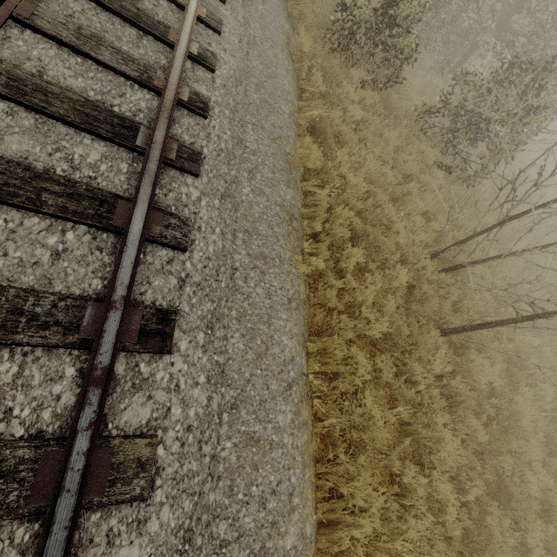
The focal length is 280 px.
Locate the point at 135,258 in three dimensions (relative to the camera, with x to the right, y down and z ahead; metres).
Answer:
(-1.18, -0.17, 2.29)

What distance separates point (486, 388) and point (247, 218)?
5647mm

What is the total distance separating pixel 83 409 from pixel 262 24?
7.16 m

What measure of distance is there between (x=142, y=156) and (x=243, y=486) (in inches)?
131

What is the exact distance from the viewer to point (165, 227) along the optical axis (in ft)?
8.91

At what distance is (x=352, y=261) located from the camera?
15.6 feet

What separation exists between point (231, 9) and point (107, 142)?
4.14 metres

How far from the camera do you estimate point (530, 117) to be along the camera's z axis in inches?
279

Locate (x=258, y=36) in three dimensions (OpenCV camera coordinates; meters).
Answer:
(-0.38, -4.70, 5.40)

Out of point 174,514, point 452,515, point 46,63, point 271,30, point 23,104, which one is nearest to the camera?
point 174,514

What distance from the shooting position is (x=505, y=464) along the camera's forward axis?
4.98m

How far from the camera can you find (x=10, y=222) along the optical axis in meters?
2.12

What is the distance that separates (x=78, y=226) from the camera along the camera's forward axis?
2.35m

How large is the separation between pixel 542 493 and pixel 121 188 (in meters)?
8.88

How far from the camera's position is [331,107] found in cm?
653

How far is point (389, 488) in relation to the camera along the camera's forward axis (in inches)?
143

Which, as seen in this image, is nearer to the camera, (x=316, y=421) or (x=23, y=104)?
(x=23, y=104)

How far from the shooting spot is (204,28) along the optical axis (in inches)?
169

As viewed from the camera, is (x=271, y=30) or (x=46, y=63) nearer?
(x=46, y=63)

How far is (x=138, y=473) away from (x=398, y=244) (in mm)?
5766

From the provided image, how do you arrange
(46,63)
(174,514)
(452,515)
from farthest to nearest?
1. (452,515)
2. (46,63)
3. (174,514)

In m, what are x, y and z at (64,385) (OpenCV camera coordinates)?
(-1.50, 0.75, 1.95)

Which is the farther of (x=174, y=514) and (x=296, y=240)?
(x=296, y=240)
